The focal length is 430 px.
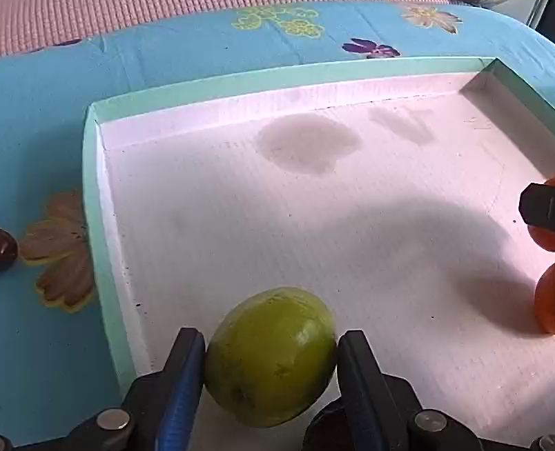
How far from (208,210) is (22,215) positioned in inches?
3.79

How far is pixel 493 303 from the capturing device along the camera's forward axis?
0.583 ft

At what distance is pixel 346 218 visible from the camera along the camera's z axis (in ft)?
0.66

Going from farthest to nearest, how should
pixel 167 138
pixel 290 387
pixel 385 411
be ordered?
1. pixel 167 138
2. pixel 290 387
3. pixel 385 411

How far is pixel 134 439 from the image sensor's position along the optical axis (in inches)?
2.88

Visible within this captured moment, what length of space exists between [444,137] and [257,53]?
144 millimetres

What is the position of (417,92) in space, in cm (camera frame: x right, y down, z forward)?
(9.8, -9.3, 27.5)

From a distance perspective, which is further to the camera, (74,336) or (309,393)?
(74,336)

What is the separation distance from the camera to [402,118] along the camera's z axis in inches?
10.16

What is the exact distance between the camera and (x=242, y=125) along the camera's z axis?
0.23m

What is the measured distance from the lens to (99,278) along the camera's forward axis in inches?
5.37

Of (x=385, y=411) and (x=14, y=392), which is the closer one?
(x=385, y=411)

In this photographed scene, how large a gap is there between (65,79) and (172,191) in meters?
0.14

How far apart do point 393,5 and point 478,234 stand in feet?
0.99

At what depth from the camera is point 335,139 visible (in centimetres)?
23.6

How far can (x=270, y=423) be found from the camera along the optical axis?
11.0 cm

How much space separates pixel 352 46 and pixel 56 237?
0.26 metres

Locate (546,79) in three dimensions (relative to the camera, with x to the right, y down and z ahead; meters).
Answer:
(0.266, -0.144, 0.340)

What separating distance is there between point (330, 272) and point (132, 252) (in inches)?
3.39

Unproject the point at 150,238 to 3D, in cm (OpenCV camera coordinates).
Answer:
(-5.6, 0.6, 18.2)

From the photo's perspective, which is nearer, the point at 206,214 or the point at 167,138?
the point at 206,214

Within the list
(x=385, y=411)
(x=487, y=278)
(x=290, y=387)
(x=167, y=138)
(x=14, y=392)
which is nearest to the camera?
(x=385, y=411)

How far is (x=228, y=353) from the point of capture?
109 millimetres
